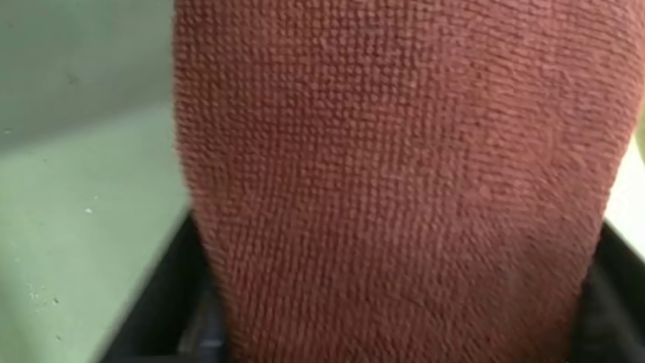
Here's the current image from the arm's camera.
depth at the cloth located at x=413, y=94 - 7.9 centimetres
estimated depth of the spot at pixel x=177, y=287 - 9.5 centimetres
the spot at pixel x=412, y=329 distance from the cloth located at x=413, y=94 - 3.5 centimetres
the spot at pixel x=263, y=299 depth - 8.7 centimetres
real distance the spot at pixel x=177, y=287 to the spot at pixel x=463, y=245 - 4.6 centimetres
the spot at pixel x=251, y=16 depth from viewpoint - 7.8 centimetres
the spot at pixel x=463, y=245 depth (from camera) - 8.3 centimetres
